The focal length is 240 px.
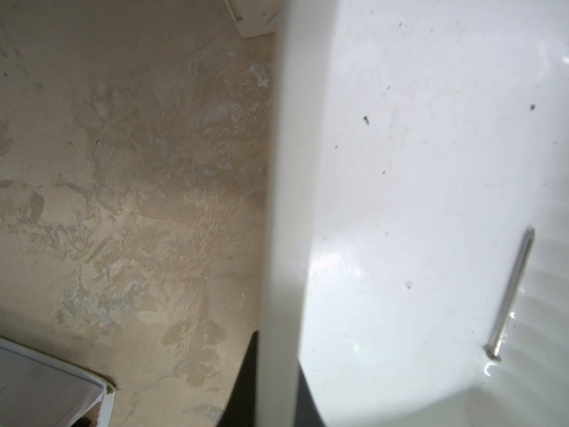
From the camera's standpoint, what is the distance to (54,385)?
16.6 centimetres

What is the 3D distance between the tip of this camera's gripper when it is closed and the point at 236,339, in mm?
85

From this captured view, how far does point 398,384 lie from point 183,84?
0.204 metres

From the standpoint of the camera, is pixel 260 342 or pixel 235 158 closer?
pixel 260 342

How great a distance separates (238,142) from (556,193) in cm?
15.8

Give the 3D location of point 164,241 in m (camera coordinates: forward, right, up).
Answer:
(0.150, -0.077, -0.016)

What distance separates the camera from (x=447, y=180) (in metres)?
0.116

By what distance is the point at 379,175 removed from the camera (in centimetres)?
11.2

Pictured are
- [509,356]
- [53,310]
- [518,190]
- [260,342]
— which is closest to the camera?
[260,342]

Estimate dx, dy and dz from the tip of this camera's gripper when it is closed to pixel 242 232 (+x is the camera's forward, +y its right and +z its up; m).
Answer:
(0.051, -0.023, 0.038)

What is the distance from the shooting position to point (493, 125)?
0.109 meters

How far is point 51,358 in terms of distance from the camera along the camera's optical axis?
0.176m

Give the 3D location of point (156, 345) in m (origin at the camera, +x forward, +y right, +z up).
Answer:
(0.172, -0.093, -0.089)

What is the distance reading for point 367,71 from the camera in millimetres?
99

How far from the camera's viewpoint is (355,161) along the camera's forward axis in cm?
11.0

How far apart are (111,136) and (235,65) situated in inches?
3.19

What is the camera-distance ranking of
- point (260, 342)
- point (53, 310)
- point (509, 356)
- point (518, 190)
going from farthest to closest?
point (53, 310) > point (509, 356) > point (518, 190) > point (260, 342)

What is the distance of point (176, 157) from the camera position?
0.136 meters

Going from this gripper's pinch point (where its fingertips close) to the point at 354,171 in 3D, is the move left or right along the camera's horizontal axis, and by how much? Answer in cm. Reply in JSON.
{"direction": "right", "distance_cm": 3.5}

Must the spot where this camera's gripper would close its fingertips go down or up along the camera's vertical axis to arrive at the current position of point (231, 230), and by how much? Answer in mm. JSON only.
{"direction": "up", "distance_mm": 39}

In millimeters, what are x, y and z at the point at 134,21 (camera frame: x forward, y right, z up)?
(118, -77, 93)

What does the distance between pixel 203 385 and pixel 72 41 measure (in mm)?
221

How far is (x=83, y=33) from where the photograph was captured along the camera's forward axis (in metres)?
0.120

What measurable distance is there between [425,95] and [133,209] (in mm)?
165

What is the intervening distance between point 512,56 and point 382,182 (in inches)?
2.64

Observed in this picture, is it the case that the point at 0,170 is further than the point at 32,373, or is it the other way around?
the point at 32,373
